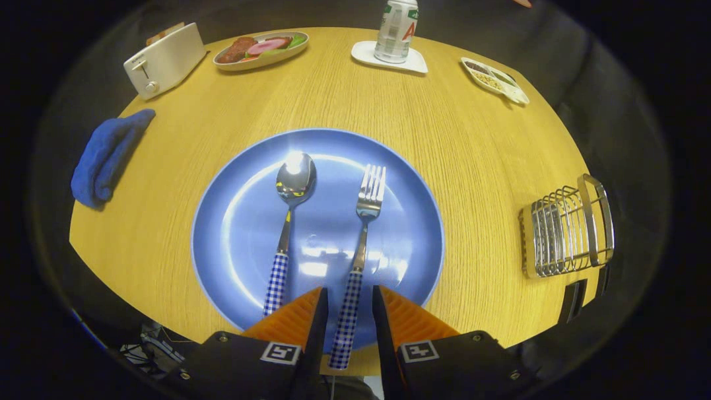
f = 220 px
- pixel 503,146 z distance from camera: 248 millimeters
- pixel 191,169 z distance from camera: 196 millimeters
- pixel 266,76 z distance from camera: 278 millimeters
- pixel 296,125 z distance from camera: 231 millimeters
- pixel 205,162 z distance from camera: 201 millimeters
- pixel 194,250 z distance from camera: 130 millimeters
